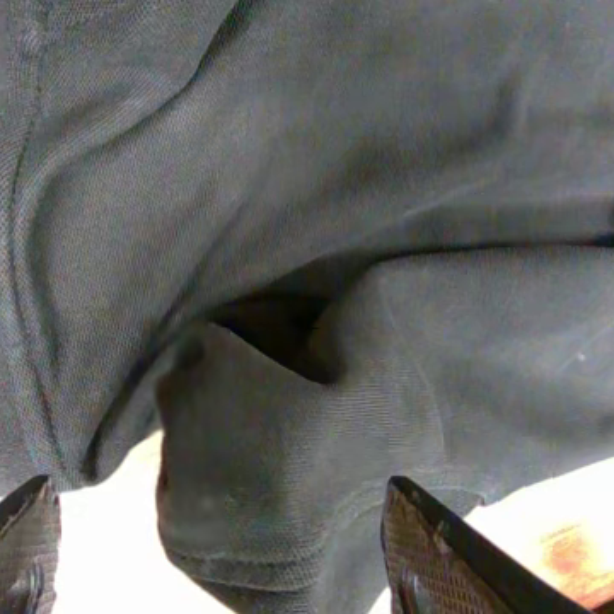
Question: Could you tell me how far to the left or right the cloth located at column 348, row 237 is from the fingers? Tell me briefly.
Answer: I'd say 4.2 cm right.

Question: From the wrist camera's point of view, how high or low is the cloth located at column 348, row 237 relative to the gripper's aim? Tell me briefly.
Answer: Roughly 1.1 cm up.

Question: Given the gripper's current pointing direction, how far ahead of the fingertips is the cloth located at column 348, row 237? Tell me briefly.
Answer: Still 10.8 cm.

